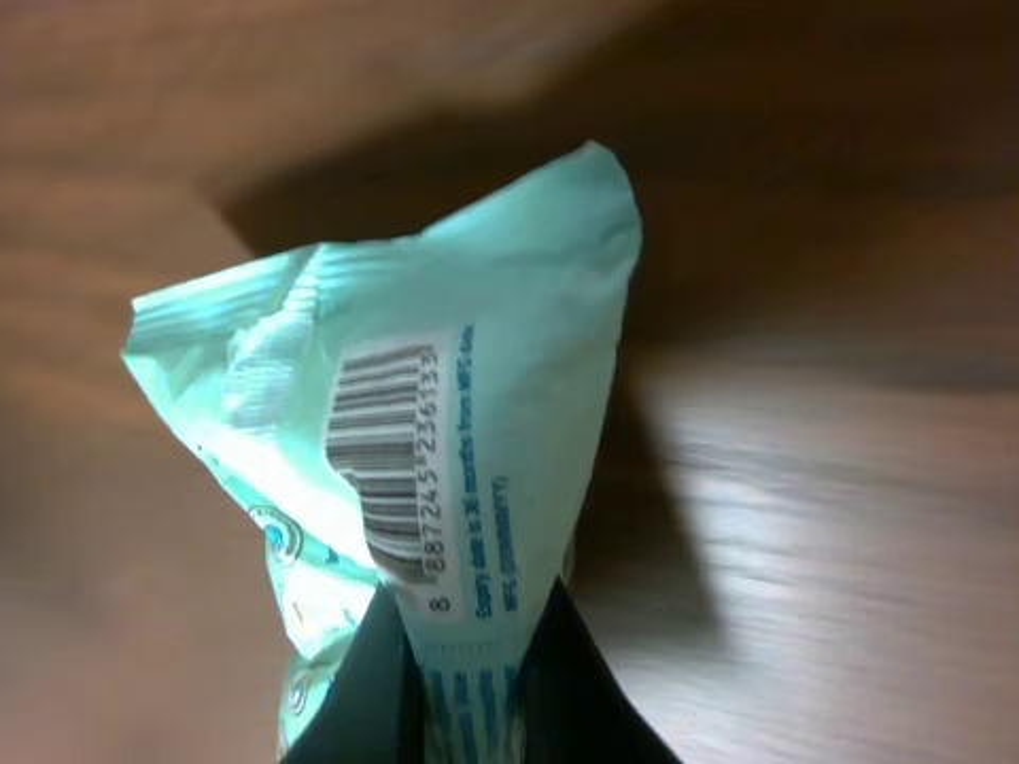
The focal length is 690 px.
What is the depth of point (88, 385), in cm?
15.9
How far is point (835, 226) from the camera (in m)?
0.087
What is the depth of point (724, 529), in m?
0.111
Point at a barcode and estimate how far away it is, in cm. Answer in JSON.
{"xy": [385, 425], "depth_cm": 8.0}
